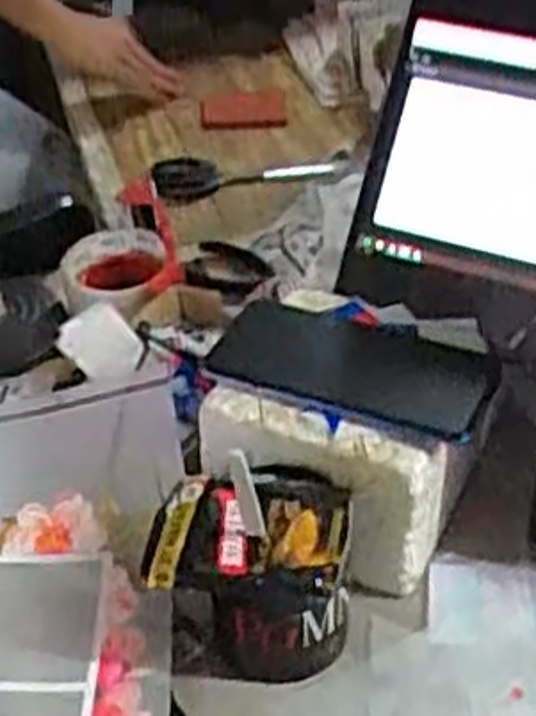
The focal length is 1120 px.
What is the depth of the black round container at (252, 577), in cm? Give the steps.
Opposite edges: (270, 465), (269, 684)
Real size ≈ 12.3 cm
Size in the image = sqrt((270 - 269)^2 + (684 - 465)^2) = 219 px
Depth = focal length * real size / size in the image = 1120 * 12.3 / 219 = 62.9 cm
